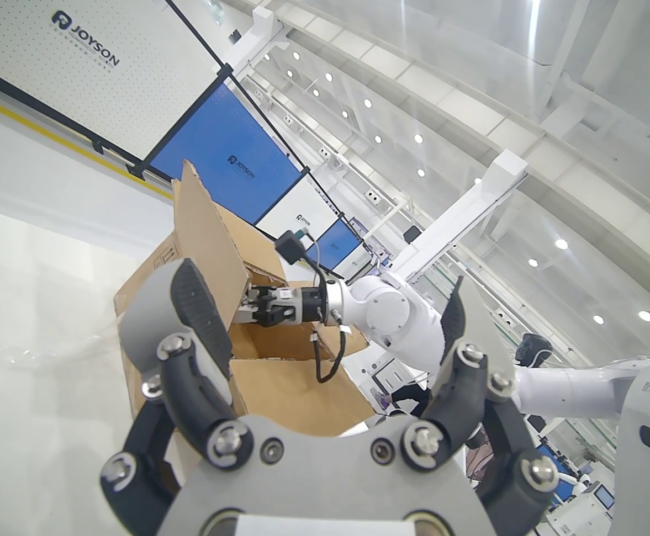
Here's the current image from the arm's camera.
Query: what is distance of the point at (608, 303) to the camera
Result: I'd say 7.28 metres.
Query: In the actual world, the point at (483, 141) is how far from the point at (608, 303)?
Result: It's about 6.25 metres.
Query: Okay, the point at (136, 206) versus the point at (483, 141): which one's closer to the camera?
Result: It's the point at (136, 206).
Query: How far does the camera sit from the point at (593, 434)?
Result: 7.12 metres or so.
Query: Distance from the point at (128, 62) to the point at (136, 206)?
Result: About 0.96 metres apart.
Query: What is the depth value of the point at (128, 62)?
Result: It's 1.65 metres away.
